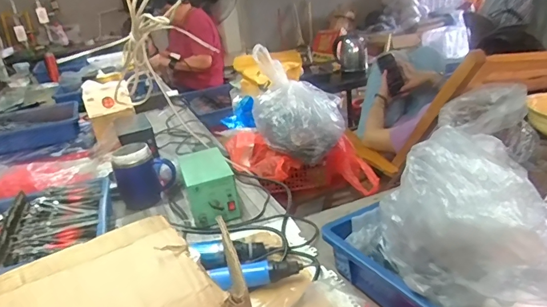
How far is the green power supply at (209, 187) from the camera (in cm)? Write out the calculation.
Opposite edges: (198, 151), (215, 224)
Actual size ≈ 15.5 cm
Size in pixels = √((215 - 198)² + (224 - 151)²) = 75 px
Focal length ≈ 420 px
Distance = focal length × actual size / size in pixels = 420 × 15.5 / 75 = 86.8 cm
